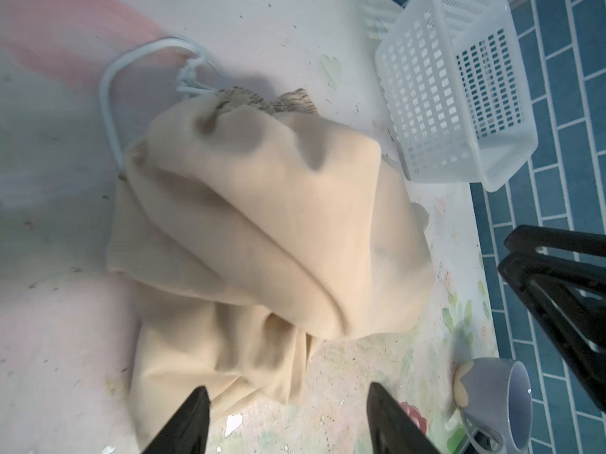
Which is closer: the point at <361, 416>, the point at <171, 435>?
The point at <171, 435>.
Can you measure the point at <151, 369> to the point at <144, 385>? Report lengths in cm.
1.1 centimeters.
the point at <441, 47> further from lens than the point at <151, 369>
Answer yes or no.
Yes.
Give the depth of the point at <144, 385> relative to the camera. Report lengths in cm.
13.6 centimeters.
Which has the lower depth value, the point at <497, 376> or the point at <537, 191>?
The point at <497, 376>.
